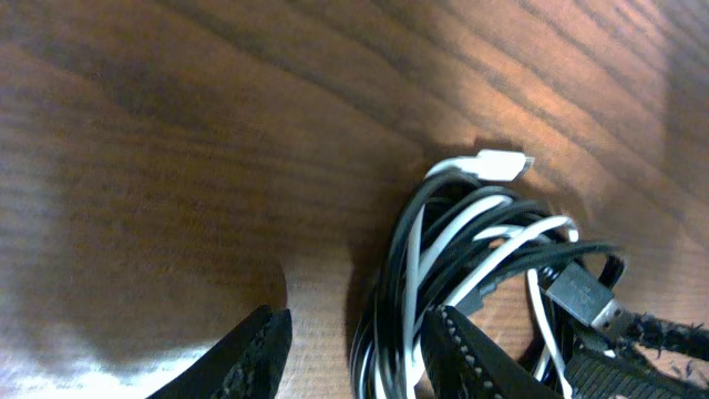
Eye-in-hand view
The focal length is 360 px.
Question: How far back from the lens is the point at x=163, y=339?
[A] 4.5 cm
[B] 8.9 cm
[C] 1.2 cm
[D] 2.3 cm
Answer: B

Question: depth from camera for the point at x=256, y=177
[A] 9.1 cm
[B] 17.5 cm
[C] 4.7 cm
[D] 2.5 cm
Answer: A

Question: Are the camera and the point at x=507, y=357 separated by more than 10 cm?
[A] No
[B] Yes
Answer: A

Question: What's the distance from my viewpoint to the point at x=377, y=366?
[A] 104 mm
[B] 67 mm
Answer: A

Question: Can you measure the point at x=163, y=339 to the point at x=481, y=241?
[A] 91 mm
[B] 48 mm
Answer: A

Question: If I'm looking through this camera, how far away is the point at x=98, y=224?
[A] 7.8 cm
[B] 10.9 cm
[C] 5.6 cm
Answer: A

